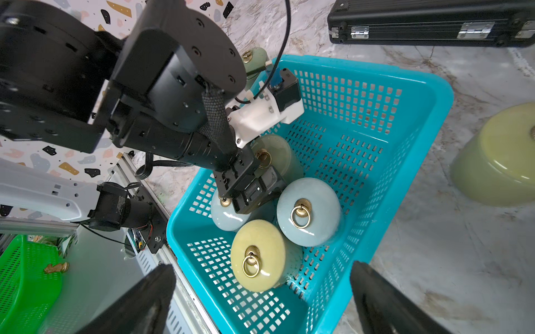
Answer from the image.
if the hand moves 40 cm straight ahead, does it still fall short of the pale green tea canister at column 274, row 150
Return JSON. Answer: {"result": false}
Left or right: where is the pale green tea canister at column 274, row 150 relative to the jaws? Return JSON. Answer: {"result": "right"}
